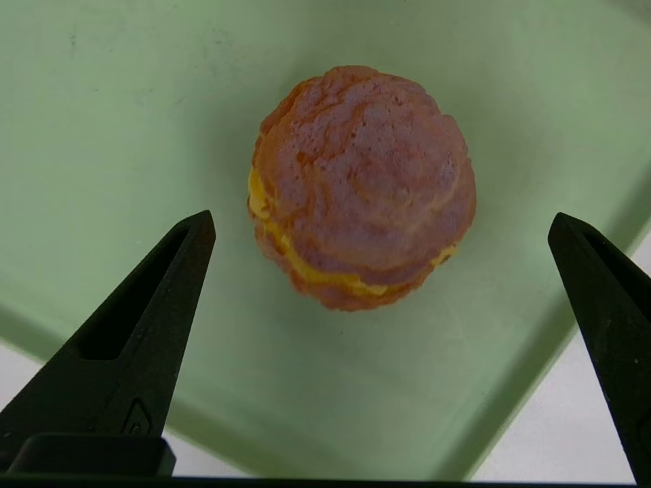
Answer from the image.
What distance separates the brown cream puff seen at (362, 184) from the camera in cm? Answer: 11 cm
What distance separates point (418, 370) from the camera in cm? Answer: 18 cm
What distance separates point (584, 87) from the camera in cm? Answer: 15 cm
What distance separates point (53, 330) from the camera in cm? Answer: 20 cm
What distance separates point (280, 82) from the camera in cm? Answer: 17 cm
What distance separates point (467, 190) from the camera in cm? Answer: 13 cm
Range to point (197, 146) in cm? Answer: 17 cm
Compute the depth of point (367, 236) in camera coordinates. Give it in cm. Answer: 12 cm
